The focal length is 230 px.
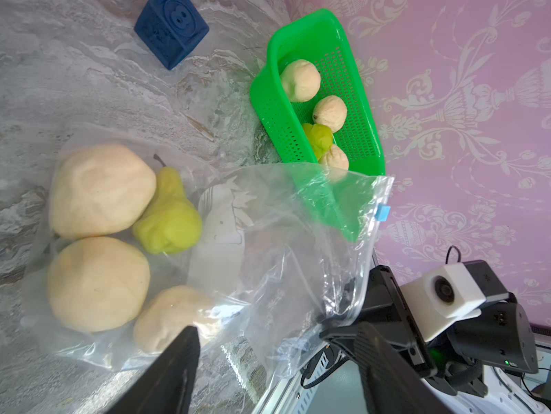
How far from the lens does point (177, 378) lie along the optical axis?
7.7cm

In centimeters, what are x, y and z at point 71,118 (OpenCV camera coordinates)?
(-20.8, -8.4, 23.8)

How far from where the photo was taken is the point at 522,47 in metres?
0.368

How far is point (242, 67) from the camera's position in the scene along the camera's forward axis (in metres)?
0.397

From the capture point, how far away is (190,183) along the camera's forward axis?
0.323 meters

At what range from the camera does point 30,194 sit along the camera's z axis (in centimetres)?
21.6

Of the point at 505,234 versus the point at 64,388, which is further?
the point at 505,234

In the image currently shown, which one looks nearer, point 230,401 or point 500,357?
point 500,357

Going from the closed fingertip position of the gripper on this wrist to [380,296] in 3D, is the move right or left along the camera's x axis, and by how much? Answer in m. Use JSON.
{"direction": "right", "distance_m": 0.104}

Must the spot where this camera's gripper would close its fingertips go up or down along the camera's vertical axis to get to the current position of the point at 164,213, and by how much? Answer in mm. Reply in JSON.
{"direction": "up", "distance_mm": 43}

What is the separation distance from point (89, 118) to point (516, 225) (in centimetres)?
76.6

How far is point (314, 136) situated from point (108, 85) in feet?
1.019

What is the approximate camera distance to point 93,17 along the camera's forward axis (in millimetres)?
253

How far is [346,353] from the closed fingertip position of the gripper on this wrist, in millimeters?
181

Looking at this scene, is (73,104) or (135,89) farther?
(135,89)

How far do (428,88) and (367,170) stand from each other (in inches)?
7.86

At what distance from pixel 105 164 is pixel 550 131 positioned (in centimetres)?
66.1

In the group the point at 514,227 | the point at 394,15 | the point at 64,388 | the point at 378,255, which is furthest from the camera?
the point at 378,255

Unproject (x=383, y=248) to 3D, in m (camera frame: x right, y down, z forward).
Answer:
(0.337, 0.120, 0.722)

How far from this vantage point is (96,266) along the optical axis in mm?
188

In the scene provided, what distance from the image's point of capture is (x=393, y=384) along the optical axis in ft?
0.220

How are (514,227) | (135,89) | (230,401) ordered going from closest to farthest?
(135,89) < (230,401) < (514,227)

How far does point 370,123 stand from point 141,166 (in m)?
0.493

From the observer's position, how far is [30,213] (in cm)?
21.5

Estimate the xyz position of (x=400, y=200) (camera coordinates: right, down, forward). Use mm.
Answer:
(336, -16, 616)

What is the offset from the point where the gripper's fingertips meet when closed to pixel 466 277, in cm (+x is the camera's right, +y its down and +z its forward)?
(15.0, 0.3, 8.7)

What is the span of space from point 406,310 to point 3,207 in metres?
0.384
